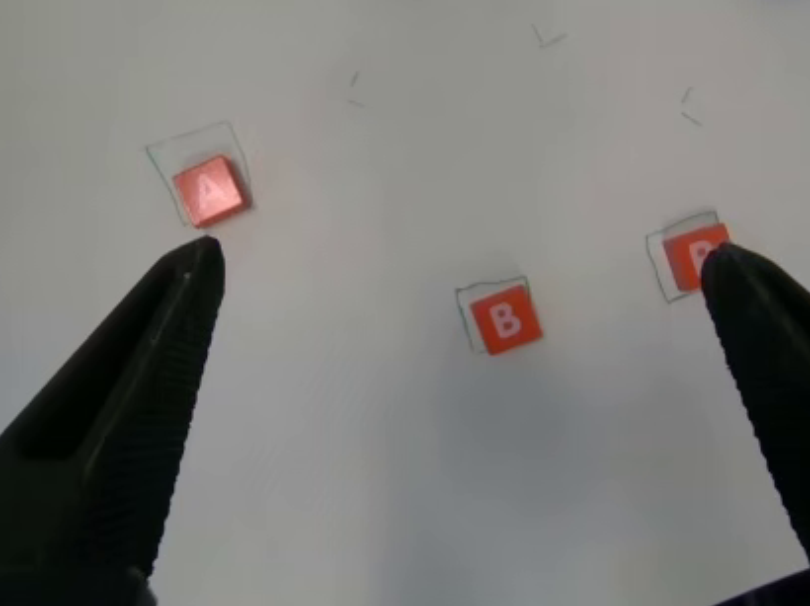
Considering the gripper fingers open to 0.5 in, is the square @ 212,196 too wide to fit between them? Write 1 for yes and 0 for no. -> 1
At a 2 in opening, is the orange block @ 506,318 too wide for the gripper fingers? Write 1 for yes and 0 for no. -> 0
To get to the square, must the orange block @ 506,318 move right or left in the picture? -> left
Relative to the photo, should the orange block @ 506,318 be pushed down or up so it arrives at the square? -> up
